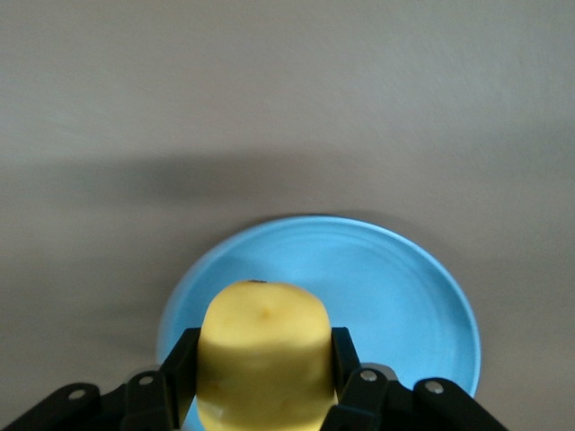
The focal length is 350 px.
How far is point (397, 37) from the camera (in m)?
0.18
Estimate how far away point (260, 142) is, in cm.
19.9
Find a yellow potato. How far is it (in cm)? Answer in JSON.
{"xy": [264, 346], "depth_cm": 12.4}
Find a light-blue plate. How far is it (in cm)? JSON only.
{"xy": [382, 287], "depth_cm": 20.4}
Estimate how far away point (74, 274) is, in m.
0.22
